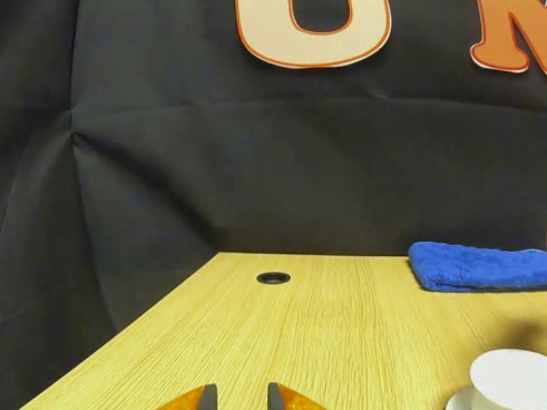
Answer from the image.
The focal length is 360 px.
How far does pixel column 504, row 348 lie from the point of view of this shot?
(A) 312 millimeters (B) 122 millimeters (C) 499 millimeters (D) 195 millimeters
A
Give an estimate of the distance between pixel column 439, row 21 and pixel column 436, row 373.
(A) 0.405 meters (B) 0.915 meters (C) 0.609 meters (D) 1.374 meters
C
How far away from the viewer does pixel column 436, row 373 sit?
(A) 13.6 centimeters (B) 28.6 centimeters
B
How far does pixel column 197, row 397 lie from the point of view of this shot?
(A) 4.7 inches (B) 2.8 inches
A
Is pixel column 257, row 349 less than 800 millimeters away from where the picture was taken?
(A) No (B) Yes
B
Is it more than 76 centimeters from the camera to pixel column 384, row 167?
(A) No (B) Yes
A
